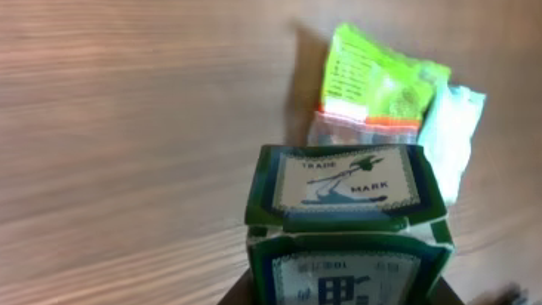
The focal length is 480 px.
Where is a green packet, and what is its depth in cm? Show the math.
Location: (350, 245)
Edge pixels: (251, 264), (445, 264)
Size in pixels = 445 − 251 = 194 px
Real size ≈ 3.0 cm
Distance from the camera = focal length × real size ÷ size in pixels = 480 × 3.0 ÷ 194 = 7.4 cm
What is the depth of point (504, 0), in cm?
53.4
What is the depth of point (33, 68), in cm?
26.3
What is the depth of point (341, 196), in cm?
7.7
